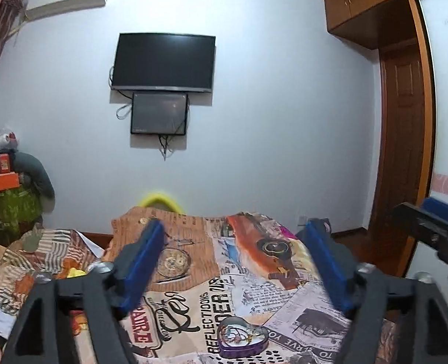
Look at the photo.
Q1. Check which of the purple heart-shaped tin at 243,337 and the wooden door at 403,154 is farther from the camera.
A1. the wooden door

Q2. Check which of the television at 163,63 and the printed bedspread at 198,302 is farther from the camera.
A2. the television

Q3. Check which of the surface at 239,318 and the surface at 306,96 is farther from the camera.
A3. the surface at 306,96

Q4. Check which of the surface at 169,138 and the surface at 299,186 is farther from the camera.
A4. the surface at 299,186

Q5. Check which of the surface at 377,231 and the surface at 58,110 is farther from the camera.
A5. the surface at 377,231

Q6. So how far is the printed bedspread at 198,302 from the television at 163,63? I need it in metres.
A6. about 1.46 metres

